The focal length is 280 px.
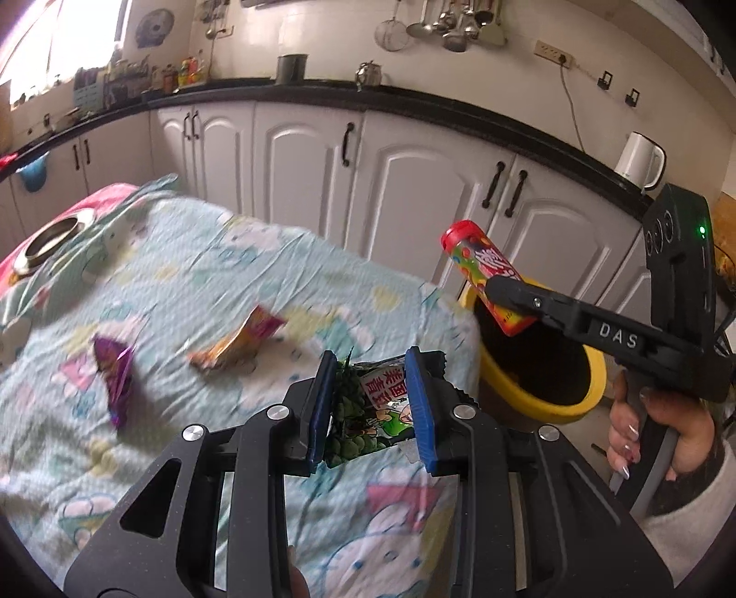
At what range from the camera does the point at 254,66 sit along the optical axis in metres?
1.141

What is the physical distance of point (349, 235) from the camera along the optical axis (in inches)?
34.33

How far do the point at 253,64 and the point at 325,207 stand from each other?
1.213m

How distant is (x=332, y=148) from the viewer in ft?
2.376

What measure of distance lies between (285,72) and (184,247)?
1058mm

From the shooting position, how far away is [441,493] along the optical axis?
150 mm

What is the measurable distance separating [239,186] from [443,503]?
3.661ft

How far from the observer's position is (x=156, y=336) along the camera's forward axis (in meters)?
0.196

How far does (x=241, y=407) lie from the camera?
17.4 cm

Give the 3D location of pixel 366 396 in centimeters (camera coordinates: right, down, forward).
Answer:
(0.0, 4.2, 11.0)

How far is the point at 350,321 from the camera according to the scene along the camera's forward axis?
0.259 meters

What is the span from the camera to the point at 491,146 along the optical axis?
0.555 metres

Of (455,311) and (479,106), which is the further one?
(479,106)

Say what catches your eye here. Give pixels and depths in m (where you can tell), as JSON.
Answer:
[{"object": "metal bowl", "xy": [51, 235]}, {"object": "cloth-covered table", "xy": [230, 295], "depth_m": 0.253}, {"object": "bin", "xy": [543, 405], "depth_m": 0.260}, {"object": "green snack packet", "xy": [373, 414], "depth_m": 0.105}, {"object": "orange wrapper", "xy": [239, 341], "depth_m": 0.199}, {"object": "tube", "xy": [483, 272], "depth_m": 0.185}]

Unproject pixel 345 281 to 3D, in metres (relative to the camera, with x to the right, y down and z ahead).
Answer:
(-0.024, -0.012, 0.298)

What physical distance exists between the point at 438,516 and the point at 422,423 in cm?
12.7

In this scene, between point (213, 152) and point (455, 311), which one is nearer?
point (455, 311)

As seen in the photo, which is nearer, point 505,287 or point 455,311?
point 505,287
